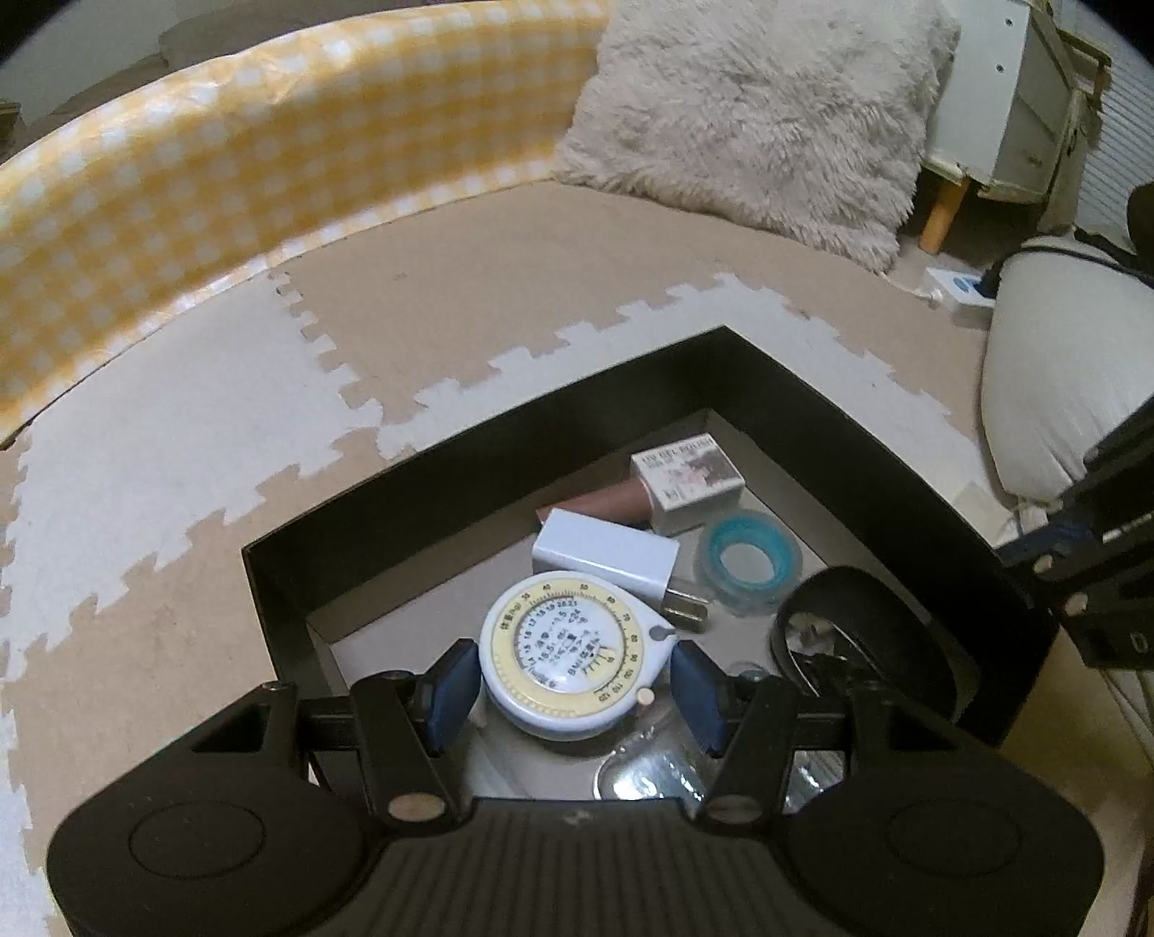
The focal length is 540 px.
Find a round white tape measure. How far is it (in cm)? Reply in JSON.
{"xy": [570, 649], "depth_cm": 14.8}
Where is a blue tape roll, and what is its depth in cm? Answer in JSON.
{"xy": [751, 528], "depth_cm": 21.3}
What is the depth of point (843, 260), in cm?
40.6
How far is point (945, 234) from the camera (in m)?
0.450
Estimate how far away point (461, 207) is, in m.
0.453
